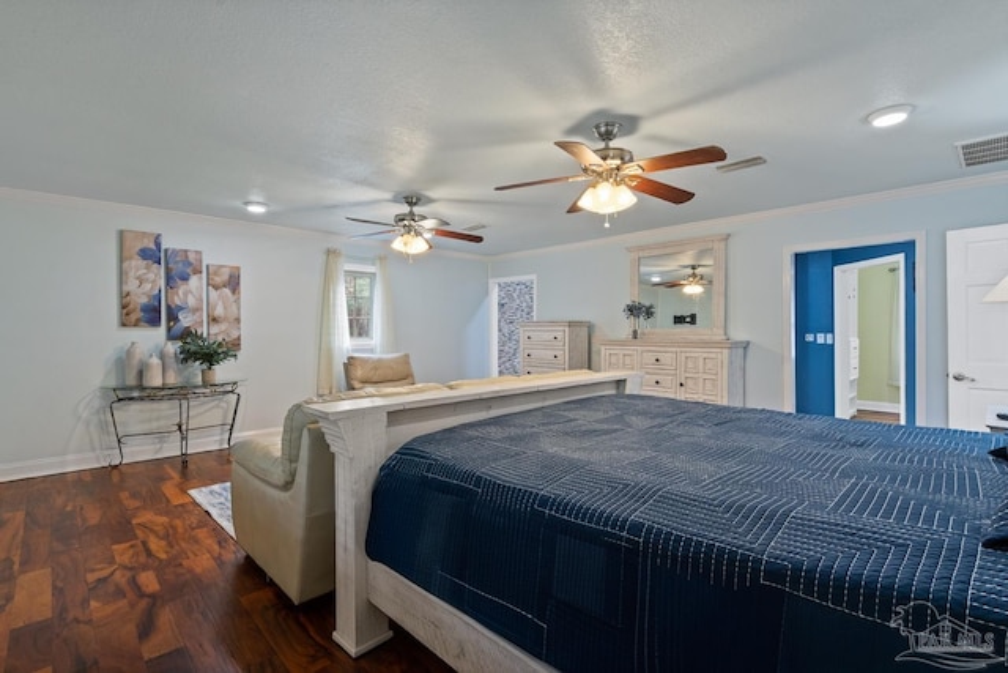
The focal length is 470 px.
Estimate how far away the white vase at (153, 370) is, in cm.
436.3
